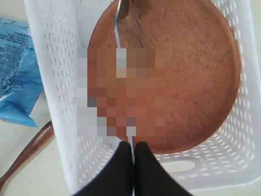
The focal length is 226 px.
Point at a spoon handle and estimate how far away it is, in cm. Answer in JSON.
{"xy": [22, 156], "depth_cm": 27.0}
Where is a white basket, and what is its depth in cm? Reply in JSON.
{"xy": [54, 69], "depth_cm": 18.2}
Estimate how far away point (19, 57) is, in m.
0.208
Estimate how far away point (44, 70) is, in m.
0.170
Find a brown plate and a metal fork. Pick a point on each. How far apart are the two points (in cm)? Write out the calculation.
Brown plate: at (187, 69), depth ≈ 19.6 cm
Metal fork: at (117, 40), depth ≈ 22.4 cm
Difference in the image plane ≈ 6.9 cm
Depth difference = 22.4 − 19.6 = 2.8 cm
Total distance = √(difference in the image plane² + depth difference²) = √(6.9² + 2.8²) = 7.4 cm
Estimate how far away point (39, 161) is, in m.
0.277
